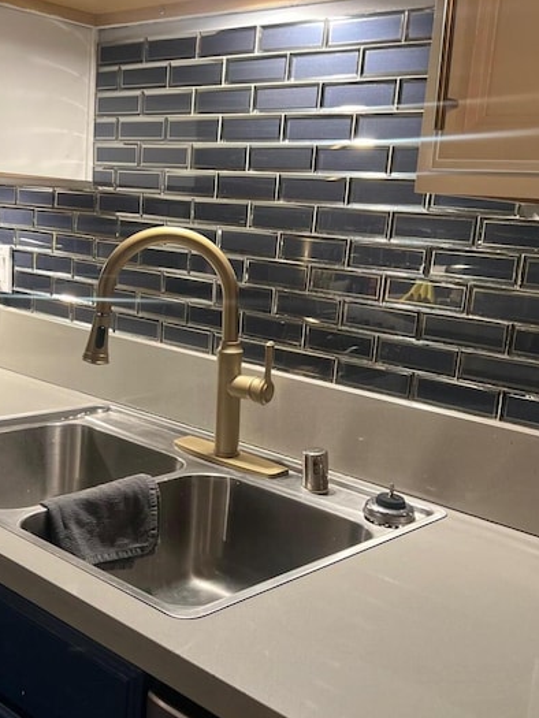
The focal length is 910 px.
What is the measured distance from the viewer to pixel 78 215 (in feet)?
6.70

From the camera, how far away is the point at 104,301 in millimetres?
1518

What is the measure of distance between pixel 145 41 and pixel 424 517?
112cm

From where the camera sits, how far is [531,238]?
1337 mm

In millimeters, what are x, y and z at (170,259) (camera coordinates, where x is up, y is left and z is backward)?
(204, 204, -1864)

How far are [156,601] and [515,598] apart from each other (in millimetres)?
445

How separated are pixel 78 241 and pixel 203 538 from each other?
2.72ft

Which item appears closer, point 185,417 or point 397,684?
point 397,684

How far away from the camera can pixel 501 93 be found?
103cm

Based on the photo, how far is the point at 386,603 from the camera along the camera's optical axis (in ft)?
3.55

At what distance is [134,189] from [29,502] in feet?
2.25

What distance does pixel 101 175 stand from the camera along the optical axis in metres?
1.99

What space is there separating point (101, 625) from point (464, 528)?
1.95 feet

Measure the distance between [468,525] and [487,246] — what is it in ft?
1.37

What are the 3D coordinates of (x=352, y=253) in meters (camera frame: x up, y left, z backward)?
(0.18, -0.14, -1.56)

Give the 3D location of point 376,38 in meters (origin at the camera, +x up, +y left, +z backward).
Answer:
(0.51, -0.17, -1.49)

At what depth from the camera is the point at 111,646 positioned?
0.99 m

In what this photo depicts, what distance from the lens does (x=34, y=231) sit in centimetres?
215

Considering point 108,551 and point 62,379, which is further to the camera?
point 62,379

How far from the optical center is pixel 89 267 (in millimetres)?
2025

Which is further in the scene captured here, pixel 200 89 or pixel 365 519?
pixel 200 89

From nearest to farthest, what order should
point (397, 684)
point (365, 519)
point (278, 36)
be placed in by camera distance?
point (397, 684)
point (365, 519)
point (278, 36)

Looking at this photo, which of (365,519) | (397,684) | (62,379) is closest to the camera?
(397,684)
